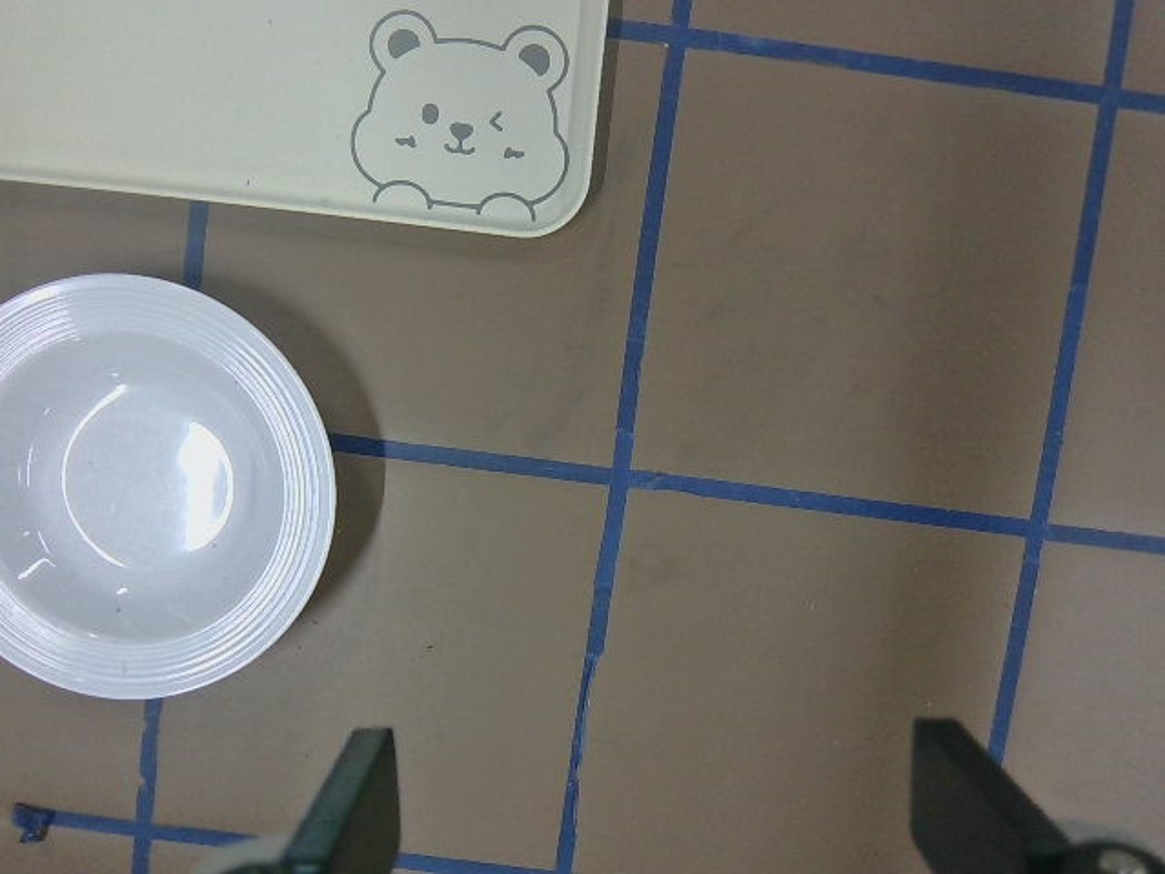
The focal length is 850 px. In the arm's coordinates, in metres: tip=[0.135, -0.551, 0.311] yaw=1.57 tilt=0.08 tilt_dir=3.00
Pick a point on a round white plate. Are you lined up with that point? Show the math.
Round white plate: pixel (168, 481)
Going straight down, the gripper lands at: (603, 524)
Gap right in the image ≈ -0.239 m
Gap up in the image ≈ 0.030 m
Image right, in the arm's axes = (cos(yaw), sin(yaw)) = (cos(1.57), sin(1.57)) = (0.001, 1.000)
Image up, in the arm's axes = (-sin(yaw), cos(yaw)) = (-1.000, 0.001)
Move = gap right × image right + gap up × image up = -0.239 × (0.001, 1.000) + 0.030 × (-1.000, 0.001) = (-0.030, -0.239) m
New position = tip + move = (0.135, -0.551) + (-0.030, -0.239) = (0.105, -0.790) m
Length of the move = √((-0.030)² + (-0.239)²) = 0.241 m
Lined up (within 0.02 m)? 0.241 ≥ 0.02, so no
